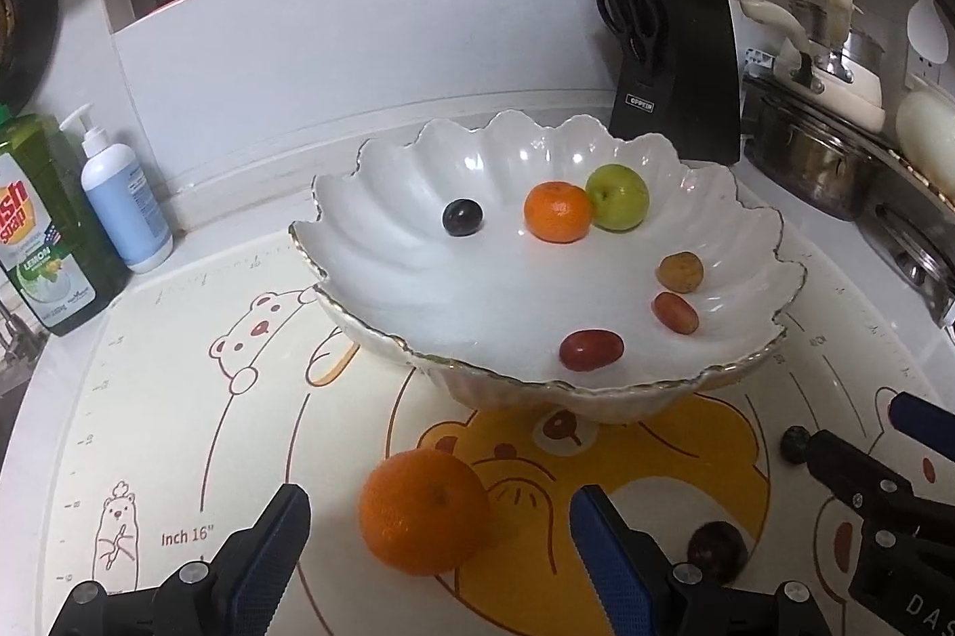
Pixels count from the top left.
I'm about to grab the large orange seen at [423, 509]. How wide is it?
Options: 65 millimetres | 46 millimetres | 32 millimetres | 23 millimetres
46 millimetres
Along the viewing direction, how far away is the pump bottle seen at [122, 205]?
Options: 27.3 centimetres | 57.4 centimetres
27.3 centimetres
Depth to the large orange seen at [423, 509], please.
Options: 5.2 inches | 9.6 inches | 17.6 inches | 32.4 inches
5.2 inches
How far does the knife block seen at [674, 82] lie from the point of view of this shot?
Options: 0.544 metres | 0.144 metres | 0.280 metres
0.280 metres
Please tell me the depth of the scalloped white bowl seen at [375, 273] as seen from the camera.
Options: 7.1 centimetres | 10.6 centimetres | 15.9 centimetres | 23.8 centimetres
23.8 centimetres
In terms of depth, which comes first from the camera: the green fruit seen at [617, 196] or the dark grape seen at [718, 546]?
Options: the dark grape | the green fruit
the dark grape
